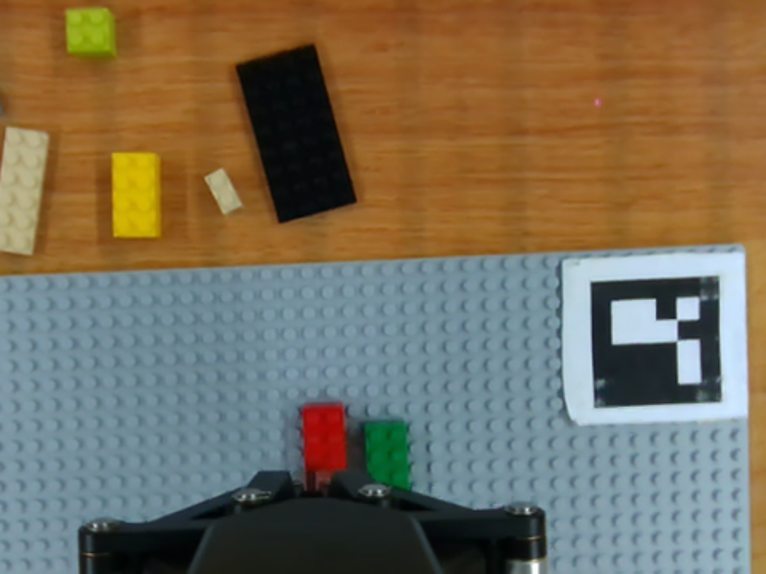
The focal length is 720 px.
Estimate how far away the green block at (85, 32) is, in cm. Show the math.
Real size ≈ 1.7 cm
Endpoints: (67, 32), (114, 32)
Size in pixels = 114 - 67 = 47 px
Distance = focal length × real size / size in pixels = 720 × 1.7 / 47 = 26.0 cm
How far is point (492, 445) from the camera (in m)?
0.287
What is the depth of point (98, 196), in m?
0.288
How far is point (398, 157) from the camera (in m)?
0.285
